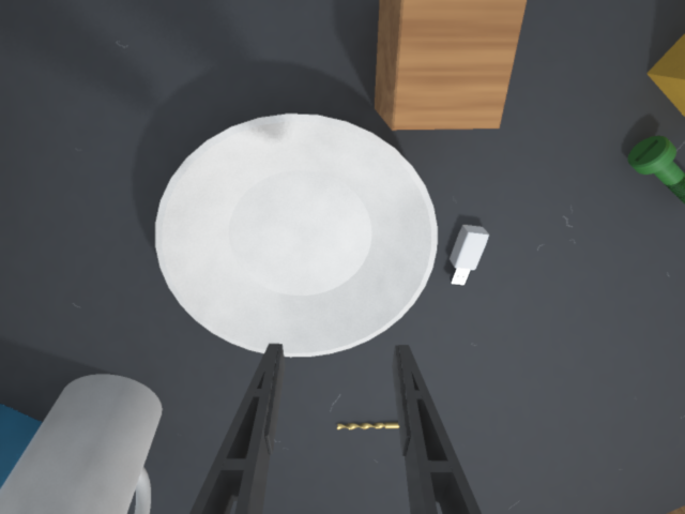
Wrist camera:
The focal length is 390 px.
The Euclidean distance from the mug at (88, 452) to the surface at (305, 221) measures 18.0 centimeters.
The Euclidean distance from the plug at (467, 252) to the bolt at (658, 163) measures 10.3 centimeters.
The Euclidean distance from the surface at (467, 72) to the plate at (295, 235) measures 11.7 centimeters.
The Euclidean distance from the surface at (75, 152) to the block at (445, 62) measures 17.3 centimeters.
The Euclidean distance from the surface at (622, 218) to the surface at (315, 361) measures 21.6 centimeters.
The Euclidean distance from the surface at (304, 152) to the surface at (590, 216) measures 17.5 centimeters.
